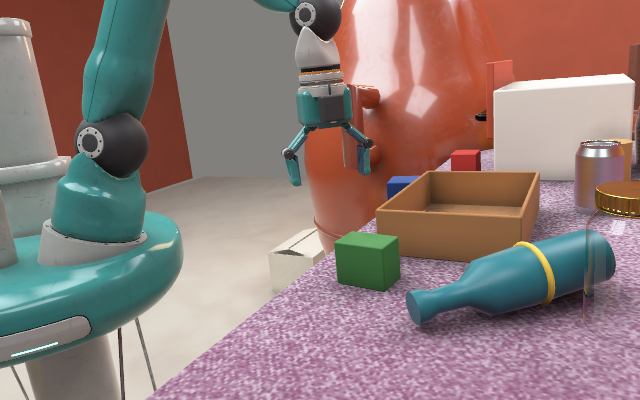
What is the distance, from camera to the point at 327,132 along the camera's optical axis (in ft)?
4.466

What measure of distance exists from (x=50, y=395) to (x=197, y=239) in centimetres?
248.9

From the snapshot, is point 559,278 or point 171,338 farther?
point 171,338

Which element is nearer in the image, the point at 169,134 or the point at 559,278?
the point at 559,278

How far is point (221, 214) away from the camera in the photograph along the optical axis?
13.338ft

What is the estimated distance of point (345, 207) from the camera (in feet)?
4.492

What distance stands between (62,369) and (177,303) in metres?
1.491

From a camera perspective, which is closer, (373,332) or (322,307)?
(373,332)

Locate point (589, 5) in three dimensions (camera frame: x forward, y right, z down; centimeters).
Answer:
(332.1, 185.2, -133.6)

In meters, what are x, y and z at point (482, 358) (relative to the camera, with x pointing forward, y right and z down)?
(0.381, 0.128, 0.125)

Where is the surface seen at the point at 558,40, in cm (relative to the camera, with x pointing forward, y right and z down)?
(346.2, 170.8, -114.2)

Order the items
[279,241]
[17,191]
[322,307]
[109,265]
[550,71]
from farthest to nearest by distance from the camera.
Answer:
[550,71]
[279,241]
[17,191]
[109,265]
[322,307]

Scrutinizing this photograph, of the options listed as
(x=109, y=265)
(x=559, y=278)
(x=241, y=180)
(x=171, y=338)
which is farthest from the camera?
(x=241, y=180)

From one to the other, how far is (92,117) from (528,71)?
3.552 metres

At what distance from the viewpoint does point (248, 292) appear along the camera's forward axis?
8.210 ft

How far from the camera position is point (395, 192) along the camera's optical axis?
0.779 metres

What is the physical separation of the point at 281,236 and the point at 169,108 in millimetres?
2871

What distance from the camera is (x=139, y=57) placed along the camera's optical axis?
2.367ft

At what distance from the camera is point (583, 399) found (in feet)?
1.067

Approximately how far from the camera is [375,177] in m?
1.278

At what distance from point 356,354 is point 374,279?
0.396ft

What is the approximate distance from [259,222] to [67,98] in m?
2.231

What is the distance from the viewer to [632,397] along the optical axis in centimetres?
32.3
